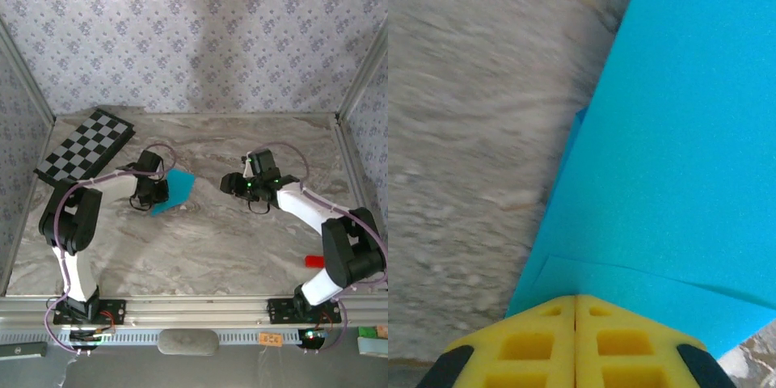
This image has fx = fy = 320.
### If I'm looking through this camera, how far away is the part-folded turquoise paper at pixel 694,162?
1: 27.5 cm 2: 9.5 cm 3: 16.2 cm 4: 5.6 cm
2: 9.5 cm

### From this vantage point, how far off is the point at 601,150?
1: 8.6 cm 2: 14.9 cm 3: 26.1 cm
1: 8.6 cm

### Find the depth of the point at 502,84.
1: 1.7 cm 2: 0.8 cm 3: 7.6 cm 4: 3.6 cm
3: 7.6 cm

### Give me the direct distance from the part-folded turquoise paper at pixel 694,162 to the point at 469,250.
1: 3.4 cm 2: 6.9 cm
2: 6.9 cm

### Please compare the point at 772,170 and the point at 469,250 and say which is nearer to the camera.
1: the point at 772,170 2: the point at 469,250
2: the point at 469,250

